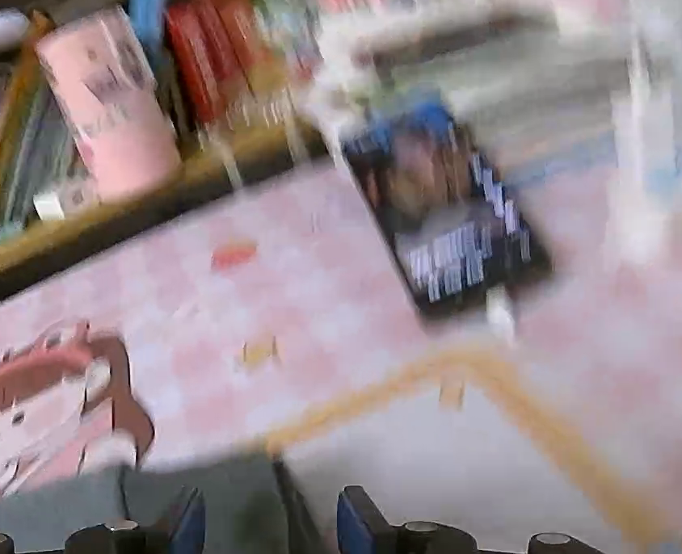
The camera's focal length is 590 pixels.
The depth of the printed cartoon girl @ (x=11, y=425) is 12.4 in.
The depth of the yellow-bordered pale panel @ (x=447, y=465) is 8.6 in.
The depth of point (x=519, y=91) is 15.3 in.
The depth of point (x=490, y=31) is 17.2 in.
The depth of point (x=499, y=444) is 8.7 in.
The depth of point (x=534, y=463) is 8.2 in.
